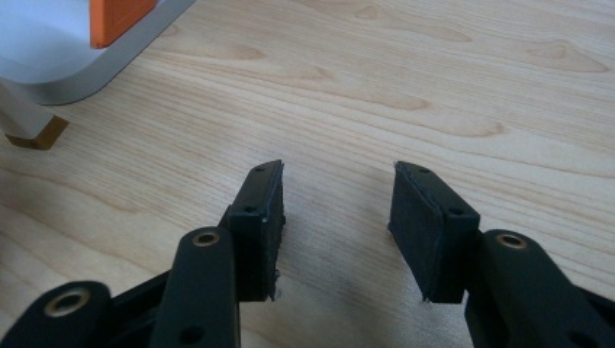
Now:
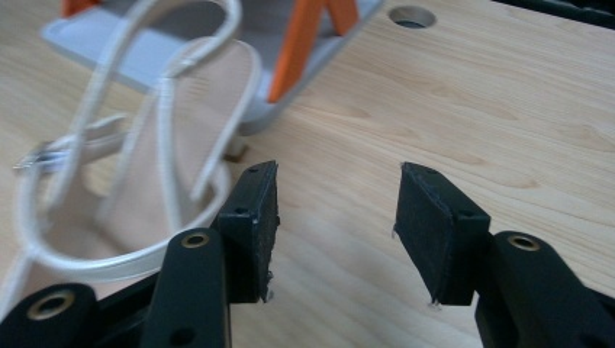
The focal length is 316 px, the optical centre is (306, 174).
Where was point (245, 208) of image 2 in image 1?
on the gripper
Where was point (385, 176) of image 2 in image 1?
[282, 142]
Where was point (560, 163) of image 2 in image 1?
[533, 94]
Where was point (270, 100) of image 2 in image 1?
[96, 43]
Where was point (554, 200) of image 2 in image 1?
[530, 150]
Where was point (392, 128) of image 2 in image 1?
[296, 69]
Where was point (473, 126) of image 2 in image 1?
[412, 56]
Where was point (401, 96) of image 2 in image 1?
[310, 24]
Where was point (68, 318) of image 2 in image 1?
on the gripper
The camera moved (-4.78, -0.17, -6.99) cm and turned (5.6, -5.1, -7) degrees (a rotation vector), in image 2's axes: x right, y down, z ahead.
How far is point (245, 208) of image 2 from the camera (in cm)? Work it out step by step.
Same point in image 1: it moves with the camera, so can't triangulate
Depth by eye ~ 7.2 cm
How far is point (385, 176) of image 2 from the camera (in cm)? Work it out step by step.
Same point in image 1: (282, 142)
Lens distortion: small
Corrected for the turn = (282, 142) rotated by (-5.6, 5.1, 7) degrees = (312, 172)
Shift in x = 312 - 385 = -73 px
Pixels from centre = 312 - 306 = 6 px
Depth = (focal length * move right - pixels from centre * move ahead) / shift = (316 * (-4.78) - 6 * (-6.99)) / (-73) = (-1510.48 - (-41.94)) / (-73) = -1468.54 / (-73) = 20.1 cm
